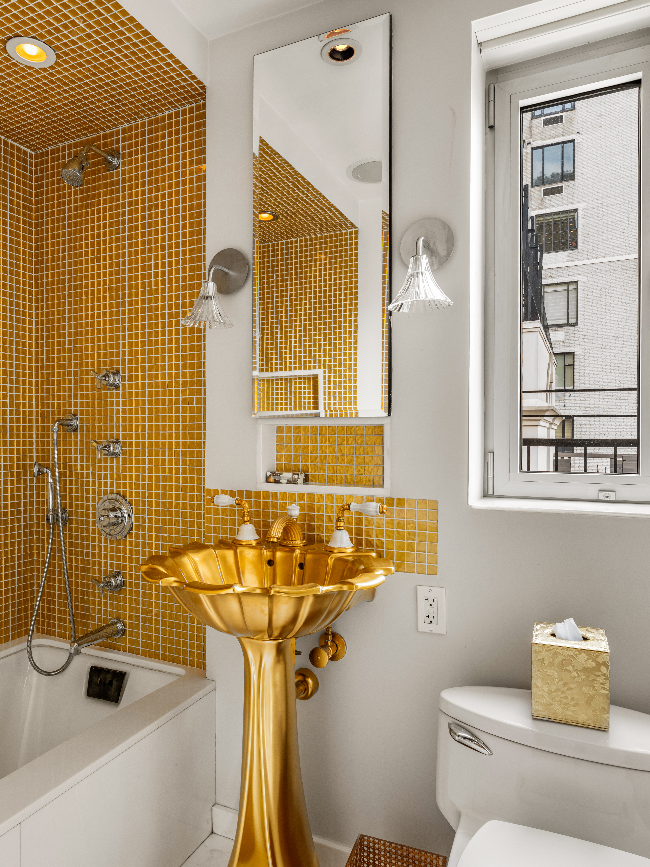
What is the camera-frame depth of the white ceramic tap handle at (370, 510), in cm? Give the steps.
Opposite edges: (350, 503), (385, 510)
Real span parallel to the image plane ≈ 8.6 cm
Span in the image = √((385 − 350)² + (510 − 503)²) = 36 px
Focal length ≈ 580 px
Distance from the camera = focal length × real span / span in the image = 580 × 8.6 / 36 = 138.6 cm
